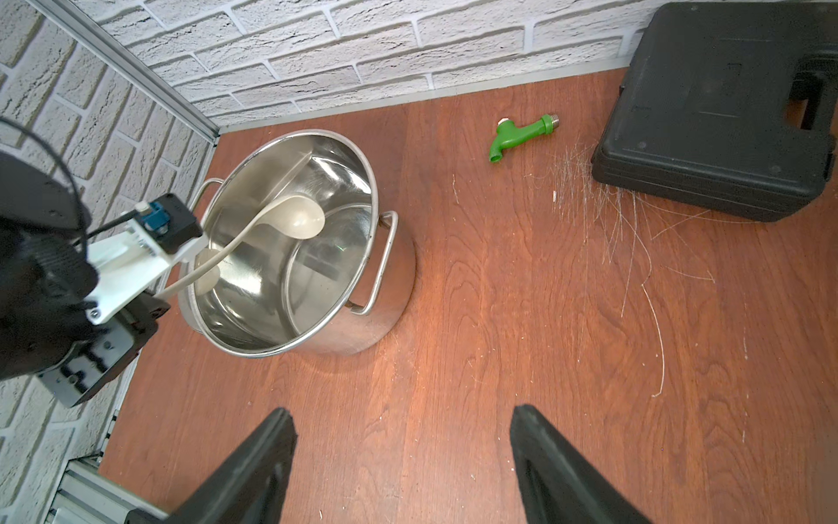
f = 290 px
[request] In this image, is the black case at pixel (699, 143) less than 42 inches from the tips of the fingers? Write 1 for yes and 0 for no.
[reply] 1
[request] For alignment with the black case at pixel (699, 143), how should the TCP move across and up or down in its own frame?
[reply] right: 12.6 inches; up: 1.9 inches
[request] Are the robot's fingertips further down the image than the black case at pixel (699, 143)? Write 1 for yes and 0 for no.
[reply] 1
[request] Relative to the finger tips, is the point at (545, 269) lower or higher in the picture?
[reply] higher
